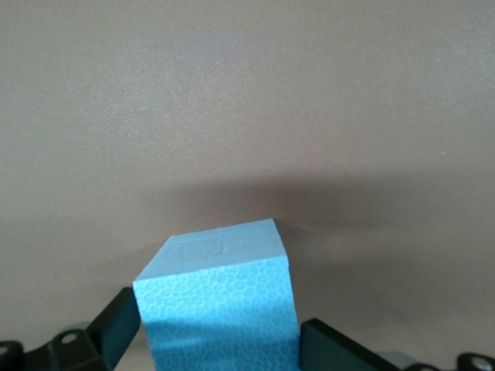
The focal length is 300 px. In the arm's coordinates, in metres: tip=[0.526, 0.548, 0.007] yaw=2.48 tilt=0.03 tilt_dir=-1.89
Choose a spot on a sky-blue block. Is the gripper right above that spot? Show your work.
Sky-blue block: at (213, 293)
Where the gripper would land: (229, 295)
Error right in the image ~ -0.004 m
Error up in the image ~ 0.023 m
Image right, in the arm's axes = (cos(yaw), sin(yaw)) = (cos(2.48), sin(2.48)) = (-0.789, 0.614)
Image up, in the arm's axes = (-sin(yaw), cos(yaw)) = (-0.614, -0.789)
Move = error right * image right + error up * image up = -0.004 * (-0.789, 0.614) + 0.023 * (-0.614, -0.789) = (-0.011, -0.021) m
New position = tip + move = (0.526, 0.548) + (-0.011, -0.021) = (0.515, 0.527) m
Length of the move = sqrt((-0.011)**2 + (-0.021)**2) = 0.024 m
Lined up (within 0.02 m)? 0.024 >= 0.02, so no
